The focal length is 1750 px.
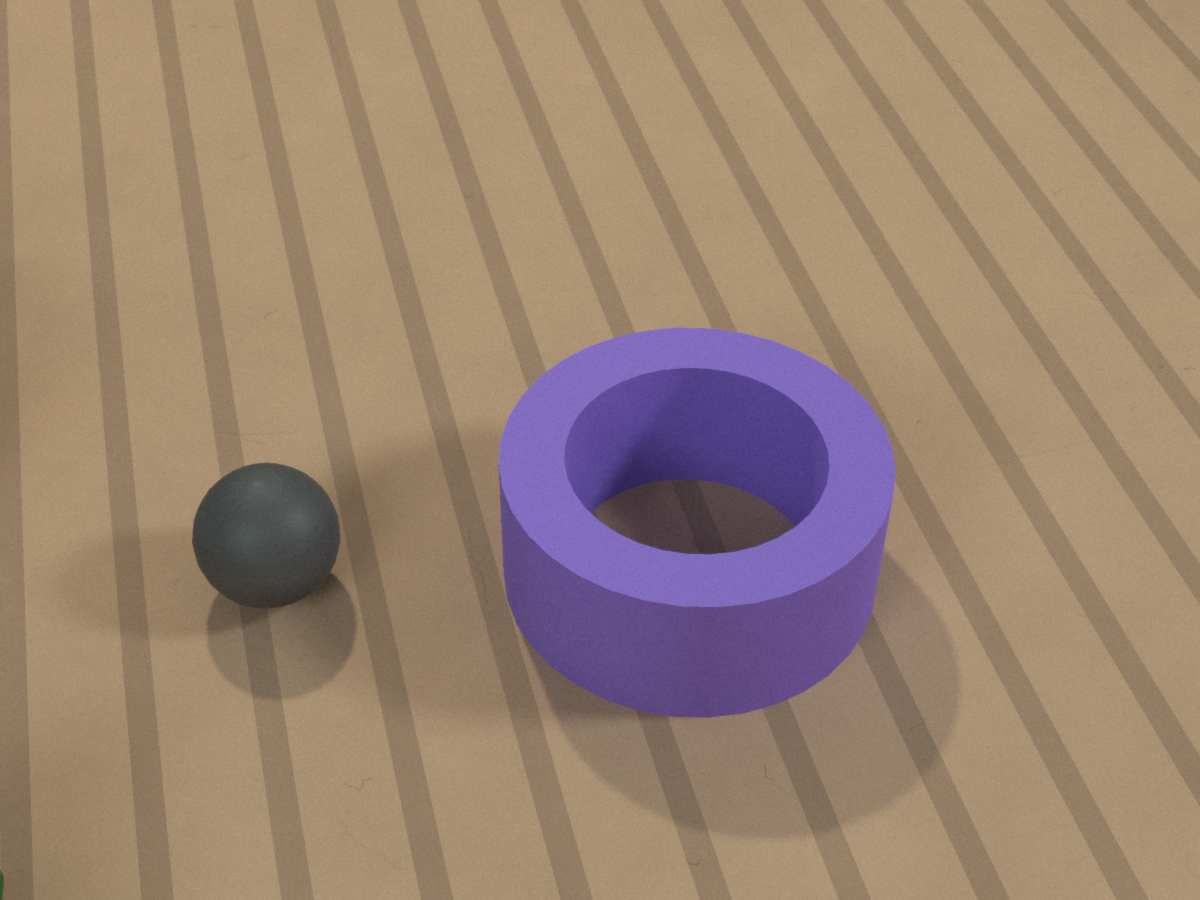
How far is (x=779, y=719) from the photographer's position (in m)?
0.494

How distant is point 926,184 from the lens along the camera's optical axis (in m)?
0.677

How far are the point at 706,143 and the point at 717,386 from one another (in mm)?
194

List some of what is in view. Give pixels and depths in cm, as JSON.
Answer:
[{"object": "ball", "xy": [266, 535], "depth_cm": 49.2}]

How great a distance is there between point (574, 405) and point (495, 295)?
123mm

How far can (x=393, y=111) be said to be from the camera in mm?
710

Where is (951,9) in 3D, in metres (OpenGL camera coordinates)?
(0.155, 0.194, -0.771)

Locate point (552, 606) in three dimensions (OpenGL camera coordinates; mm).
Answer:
(-13, -44, -487)

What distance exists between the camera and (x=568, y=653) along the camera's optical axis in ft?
1.624

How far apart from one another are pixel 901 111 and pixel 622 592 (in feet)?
1.073

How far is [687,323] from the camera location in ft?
2.024

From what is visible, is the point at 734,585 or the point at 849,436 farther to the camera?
the point at 849,436

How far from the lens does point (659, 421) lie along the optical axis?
1.779 ft

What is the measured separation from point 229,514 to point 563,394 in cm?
10.3

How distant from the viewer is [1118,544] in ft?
1.781

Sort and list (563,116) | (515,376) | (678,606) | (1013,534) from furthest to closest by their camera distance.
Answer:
(563,116), (515,376), (1013,534), (678,606)

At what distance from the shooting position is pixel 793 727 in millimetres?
492

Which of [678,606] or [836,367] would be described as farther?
[836,367]
